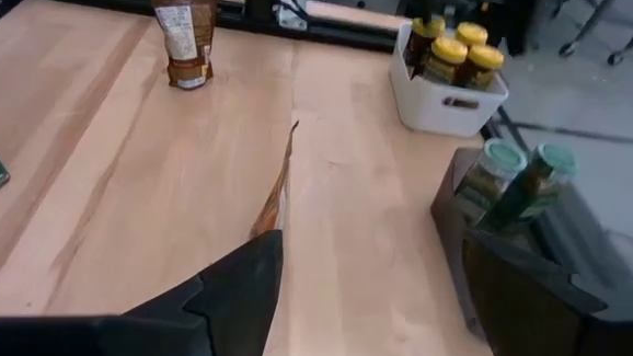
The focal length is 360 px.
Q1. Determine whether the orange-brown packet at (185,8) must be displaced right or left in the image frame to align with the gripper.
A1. right

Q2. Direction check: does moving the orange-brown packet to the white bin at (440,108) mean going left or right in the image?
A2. right

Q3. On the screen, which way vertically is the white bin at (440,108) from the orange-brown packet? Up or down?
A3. down

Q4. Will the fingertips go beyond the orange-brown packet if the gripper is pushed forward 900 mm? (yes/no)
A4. yes

